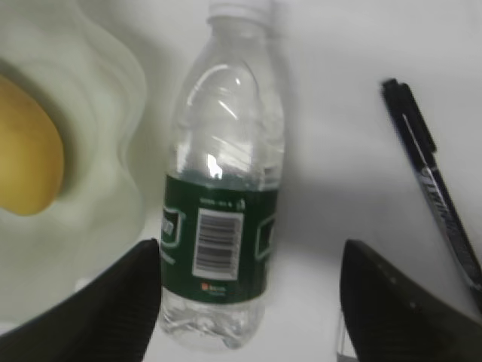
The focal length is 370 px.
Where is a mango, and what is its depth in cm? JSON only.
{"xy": [31, 142], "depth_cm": 21.5}
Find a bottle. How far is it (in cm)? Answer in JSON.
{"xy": [227, 151], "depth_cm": 18.0}
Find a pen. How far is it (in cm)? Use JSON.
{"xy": [416, 137], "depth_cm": 19.3}
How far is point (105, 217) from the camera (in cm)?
24.7
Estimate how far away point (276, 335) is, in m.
0.229
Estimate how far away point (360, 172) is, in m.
0.209
